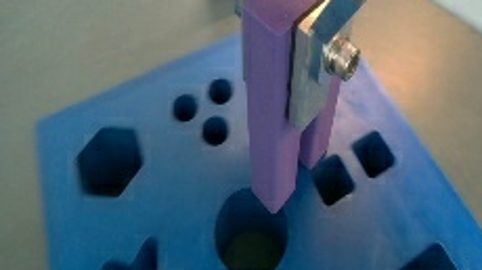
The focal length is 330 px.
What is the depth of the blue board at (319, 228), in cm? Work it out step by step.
Physical size ≈ 25.2 cm
Endpoints: (49, 228), (478, 228)
Apparent size = 478 - 49 = 429 px
Depth = focal length × physical size / apparent size = 330 × 25.2 / 429 = 19.4 cm
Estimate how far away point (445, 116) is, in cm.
29.2
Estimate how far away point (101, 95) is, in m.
0.231
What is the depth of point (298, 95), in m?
0.131
